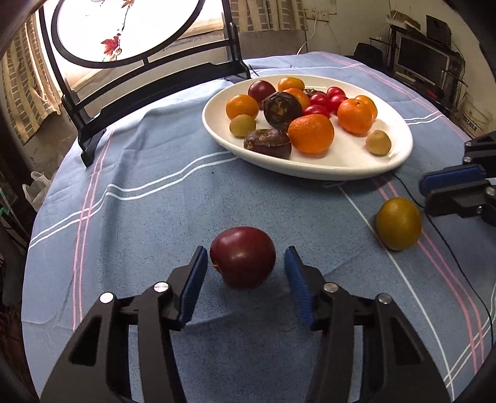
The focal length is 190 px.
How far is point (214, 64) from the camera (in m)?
0.303
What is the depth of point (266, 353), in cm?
8.8
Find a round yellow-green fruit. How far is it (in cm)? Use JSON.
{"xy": [398, 223], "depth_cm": 9.8}
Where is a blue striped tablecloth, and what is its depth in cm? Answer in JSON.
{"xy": [148, 201], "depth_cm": 17.2}
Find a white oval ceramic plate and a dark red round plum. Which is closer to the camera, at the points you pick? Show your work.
White oval ceramic plate: at (400, 139), depth ≈ 15.5 cm
Dark red round plum: at (243, 255), depth ≈ 9.6 cm
Compare the depths: 9.6 < 15.5
Answer: dark red round plum
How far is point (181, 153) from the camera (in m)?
0.217
